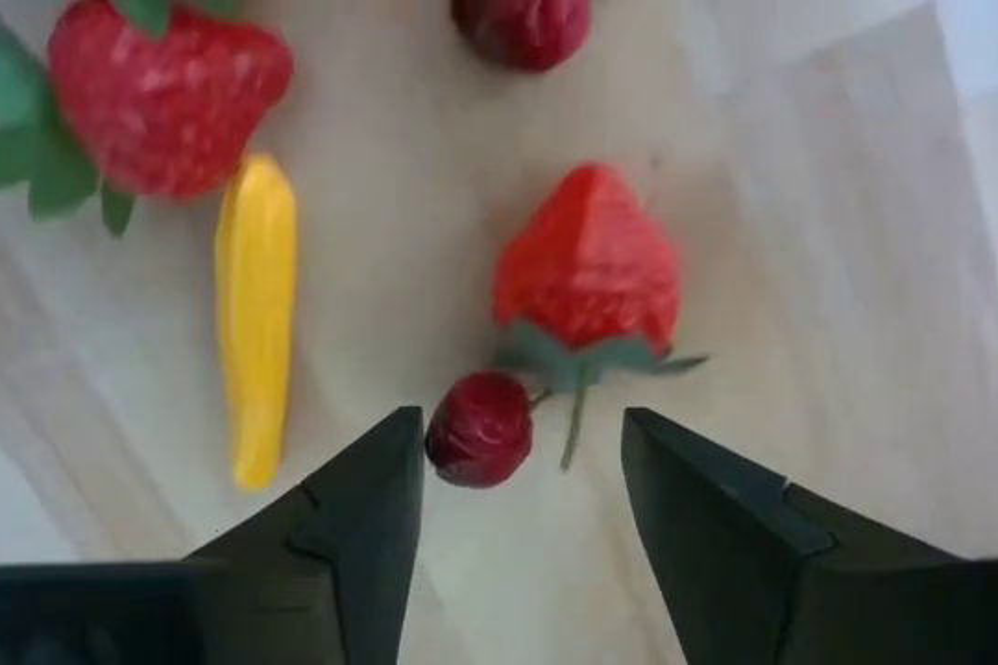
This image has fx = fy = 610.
- gripper lateral delta to the strawberry near x=590, y=263: Right 0.6 cm
- the dark-red berry near x=483, y=429 side relative to gripper (left/right): Left
- TCP vertical move in camera frame for the strawberry near x=590, y=263: Up
- the dark-red berry near x=483, y=429 vertical displacement from fingertip boresight, wrist camera: Up 0.7 cm
